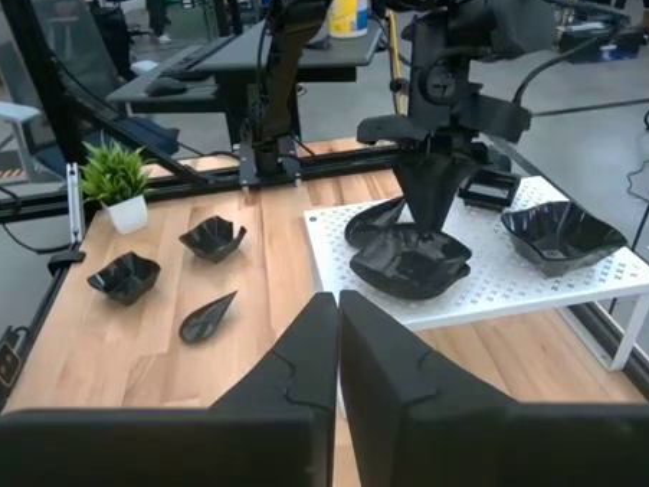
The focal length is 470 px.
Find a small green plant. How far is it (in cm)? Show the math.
Position in the image: (114, 182)
Endpoints: (82, 174), (147, 174)
Span in pixels = 147 - 82 = 65 px
Actual span ≈ 10.6 cm
Depth = focal length × actual span / span in pixels = 470 × 10.6 / 65 = 76.6 cm
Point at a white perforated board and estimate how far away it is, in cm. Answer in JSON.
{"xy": [504, 290], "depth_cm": 44.6}
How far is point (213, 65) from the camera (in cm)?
125.1
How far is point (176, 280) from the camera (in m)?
0.72
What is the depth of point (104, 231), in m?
0.86
